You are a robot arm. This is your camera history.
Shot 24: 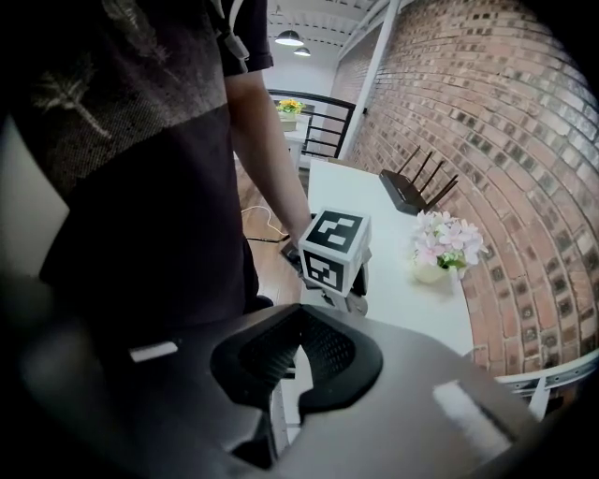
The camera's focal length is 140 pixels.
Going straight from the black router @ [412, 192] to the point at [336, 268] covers 636 mm.
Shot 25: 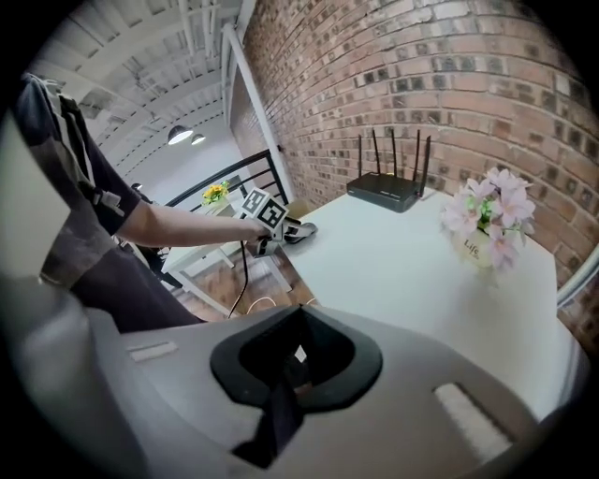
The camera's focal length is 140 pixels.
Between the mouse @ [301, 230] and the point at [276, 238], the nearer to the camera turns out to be the point at [276, 238].
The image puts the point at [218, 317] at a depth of 1142 mm.
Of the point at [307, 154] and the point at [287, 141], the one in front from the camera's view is the point at [307, 154].
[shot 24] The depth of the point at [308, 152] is 1934 mm.
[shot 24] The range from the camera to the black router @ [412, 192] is 526 mm.
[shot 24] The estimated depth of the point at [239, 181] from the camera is 1599 mm.
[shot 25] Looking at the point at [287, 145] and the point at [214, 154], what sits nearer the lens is the point at [287, 145].
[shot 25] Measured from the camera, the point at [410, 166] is 478 mm away.
